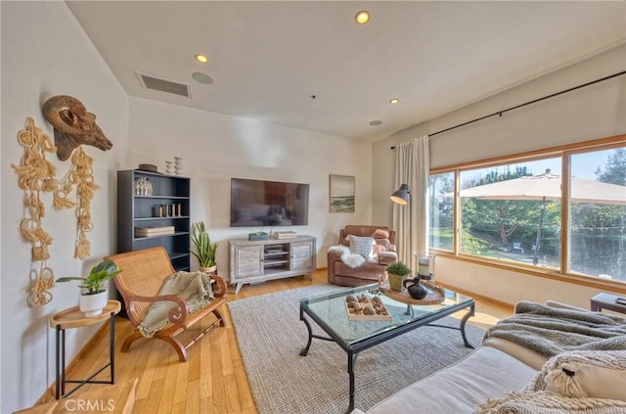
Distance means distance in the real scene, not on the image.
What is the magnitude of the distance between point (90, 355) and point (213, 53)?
2940 mm

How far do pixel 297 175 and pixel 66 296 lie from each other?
3.31 metres

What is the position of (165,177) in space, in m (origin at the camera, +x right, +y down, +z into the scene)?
(-2.09, -0.42, 3.07)

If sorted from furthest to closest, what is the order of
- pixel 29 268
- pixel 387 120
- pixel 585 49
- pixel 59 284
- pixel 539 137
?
pixel 387 120 > pixel 539 137 > pixel 585 49 > pixel 59 284 > pixel 29 268

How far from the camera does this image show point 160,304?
204 cm

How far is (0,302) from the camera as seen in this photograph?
1.10m

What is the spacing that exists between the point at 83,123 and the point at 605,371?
3.02 meters

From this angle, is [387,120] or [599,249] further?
[387,120]

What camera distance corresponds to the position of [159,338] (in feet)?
5.72

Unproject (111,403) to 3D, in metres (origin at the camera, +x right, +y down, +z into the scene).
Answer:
(-1.15, 1.12, 1.23)

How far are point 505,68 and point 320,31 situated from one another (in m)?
2.09

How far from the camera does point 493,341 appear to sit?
1342 millimetres

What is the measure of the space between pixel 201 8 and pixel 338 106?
2.02 meters

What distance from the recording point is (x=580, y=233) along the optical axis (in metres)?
2.38

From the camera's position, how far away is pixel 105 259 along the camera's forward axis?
1832mm

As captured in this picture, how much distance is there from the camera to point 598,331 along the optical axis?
3.85 ft

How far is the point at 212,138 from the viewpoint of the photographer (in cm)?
351

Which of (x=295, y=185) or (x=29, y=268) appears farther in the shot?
(x=295, y=185)

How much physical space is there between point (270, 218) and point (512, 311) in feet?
11.7

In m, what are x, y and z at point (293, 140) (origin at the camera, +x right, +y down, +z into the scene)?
(-0.37, -1.28, 4.17)

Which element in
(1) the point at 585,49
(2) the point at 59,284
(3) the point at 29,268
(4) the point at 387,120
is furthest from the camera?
(4) the point at 387,120

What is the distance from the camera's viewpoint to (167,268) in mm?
2395

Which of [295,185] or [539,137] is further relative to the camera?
[295,185]
